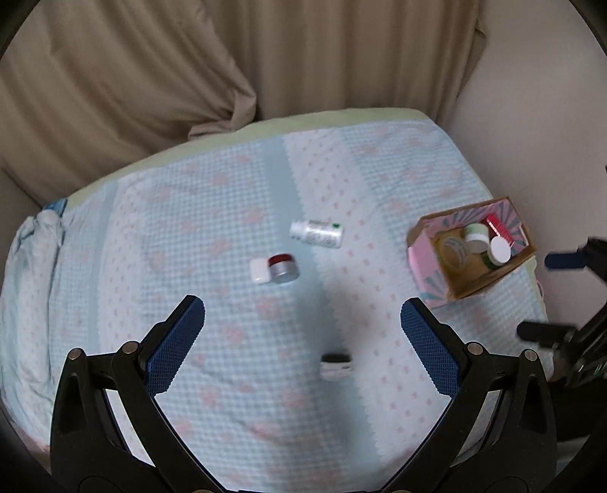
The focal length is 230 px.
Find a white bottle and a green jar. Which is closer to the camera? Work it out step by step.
White bottle: at (316, 233), depth ≈ 49.4 cm
Green jar: at (476, 237), depth ≈ 42.9 cm
Depths: 42.9 < 49.4
Closer: green jar
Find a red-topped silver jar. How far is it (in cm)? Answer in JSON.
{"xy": [282, 269], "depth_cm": 45.7}
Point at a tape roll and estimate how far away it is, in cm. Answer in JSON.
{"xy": [453, 248], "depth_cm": 47.6}
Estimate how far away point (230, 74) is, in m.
0.539
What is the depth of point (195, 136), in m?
0.751
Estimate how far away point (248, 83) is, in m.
0.597
